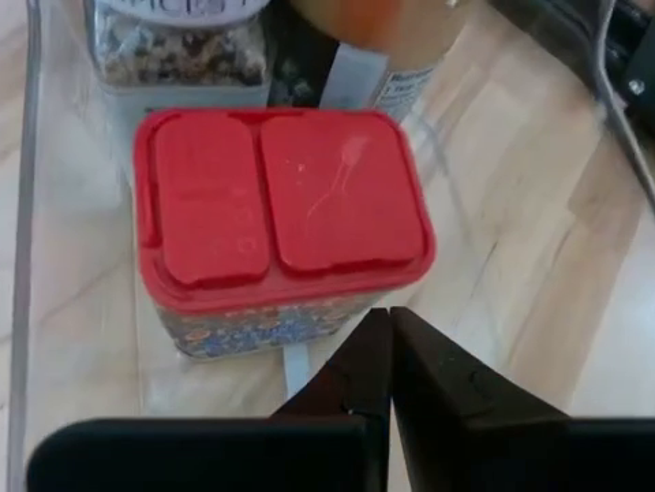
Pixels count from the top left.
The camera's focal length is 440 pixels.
Is the distance from the camera to the point at x=629, y=41 smaller than the distance from the camera to the spice jar located at x=180, y=40? Yes or no?
=> no
From the camera's viewpoint, is the point at x=351, y=126 closer in than the point at x=128, y=362? Yes or no?
=> yes
Find how much deeper the point at x=34, y=298 is than the point at x=344, y=381 in this image. Roughly is fine.
=> It's 9 centimeters deeper.
I want to know how far the point at x=643, y=138 is from the camera. Roughly is fine.
=> I'd estimate 27 centimeters.
What's the as-the-crow-flies distance from the spice jar located at x=180, y=40 to the point at x=344, y=381? Roughly is fine.
=> 8 centimeters
Depth reading at the point at x=193, y=211? Roughly is fine.
=> 9 centimeters from the camera.
What distance separates the point at x=351, y=126 from the point at x=643, y=138? Roughly is fine.
=> Straight line: 26 centimeters.
